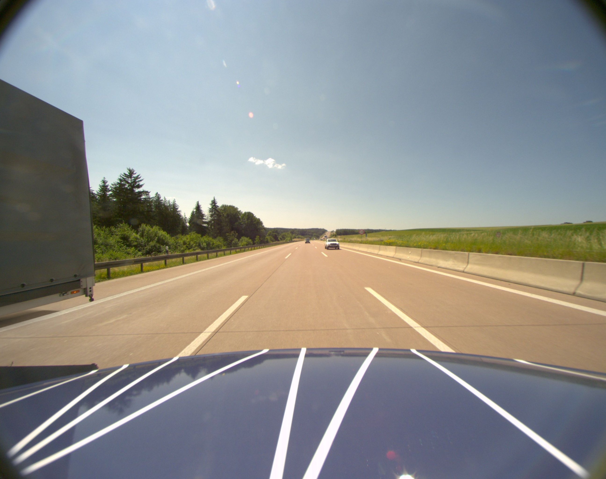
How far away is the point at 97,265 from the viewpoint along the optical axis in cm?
315

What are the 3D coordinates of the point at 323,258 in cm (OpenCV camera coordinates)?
(161, 138, 1747)

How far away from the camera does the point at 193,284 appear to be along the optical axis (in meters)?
8.38

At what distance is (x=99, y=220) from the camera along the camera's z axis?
323 cm

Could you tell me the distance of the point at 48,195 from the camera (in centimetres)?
259

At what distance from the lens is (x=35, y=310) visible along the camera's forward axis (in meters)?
2.43

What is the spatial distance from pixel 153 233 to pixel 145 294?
142 feet

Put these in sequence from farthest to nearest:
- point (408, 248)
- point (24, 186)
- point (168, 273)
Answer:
point (408, 248) > point (168, 273) > point (24, 186)

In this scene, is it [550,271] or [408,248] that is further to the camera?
[408,248]

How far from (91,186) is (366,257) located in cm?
1665

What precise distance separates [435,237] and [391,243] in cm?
424

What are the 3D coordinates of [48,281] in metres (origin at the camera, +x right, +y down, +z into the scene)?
(-3.05, 0.47, 2.54)

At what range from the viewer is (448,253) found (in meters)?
10.2

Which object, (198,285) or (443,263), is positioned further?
(443,263)

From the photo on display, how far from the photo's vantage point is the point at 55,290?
2.61 metres

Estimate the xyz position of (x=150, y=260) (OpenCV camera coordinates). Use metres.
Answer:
(-8.82, 1.07, 12.21)

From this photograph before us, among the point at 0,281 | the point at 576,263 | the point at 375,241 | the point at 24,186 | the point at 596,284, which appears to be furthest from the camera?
the point at 375,241

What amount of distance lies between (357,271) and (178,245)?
52.0m

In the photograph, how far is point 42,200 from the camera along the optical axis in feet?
8.35

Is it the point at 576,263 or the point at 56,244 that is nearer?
the point at 56,244

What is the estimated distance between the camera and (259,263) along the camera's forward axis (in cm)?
1502

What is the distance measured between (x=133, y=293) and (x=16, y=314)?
5.55m

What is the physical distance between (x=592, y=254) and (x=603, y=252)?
0.55 m
